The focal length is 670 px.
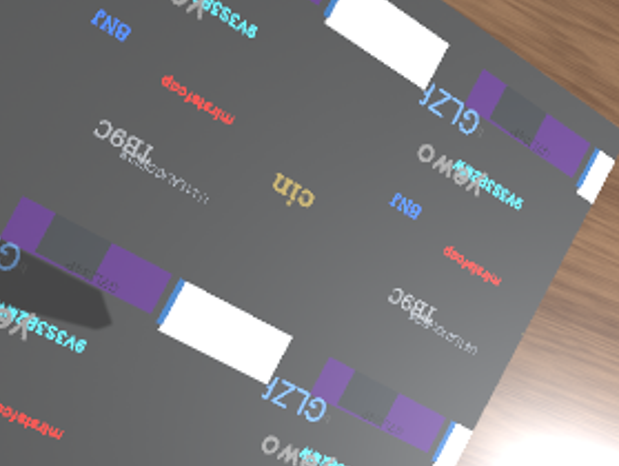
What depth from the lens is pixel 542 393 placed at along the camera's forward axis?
0.207 m

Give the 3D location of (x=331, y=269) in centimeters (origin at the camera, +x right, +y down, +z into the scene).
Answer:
(0.5, 0.9, 16.5)

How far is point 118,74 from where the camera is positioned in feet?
0.478

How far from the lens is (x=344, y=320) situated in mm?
168

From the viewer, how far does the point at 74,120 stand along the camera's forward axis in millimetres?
143

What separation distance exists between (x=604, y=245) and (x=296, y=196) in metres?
0.104

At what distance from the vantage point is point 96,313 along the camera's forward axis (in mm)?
147

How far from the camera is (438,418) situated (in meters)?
0.178

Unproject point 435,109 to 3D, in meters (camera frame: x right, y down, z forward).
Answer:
(0.031, -0.031, 0.172)

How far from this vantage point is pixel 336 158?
16.4 cm

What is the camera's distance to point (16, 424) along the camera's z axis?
0.470 feet

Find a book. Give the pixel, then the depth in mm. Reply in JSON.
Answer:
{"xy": [151, 300], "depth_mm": 151}
